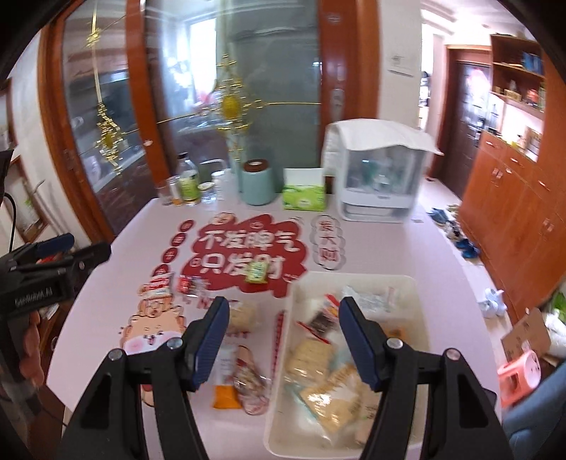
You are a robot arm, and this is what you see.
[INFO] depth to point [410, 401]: 5 cm
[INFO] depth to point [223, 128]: 64 cm
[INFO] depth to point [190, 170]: 68 cm
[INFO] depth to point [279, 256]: 54 cm
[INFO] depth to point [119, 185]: 127 cm
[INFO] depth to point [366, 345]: 8 cm
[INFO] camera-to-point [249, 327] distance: 39 cm
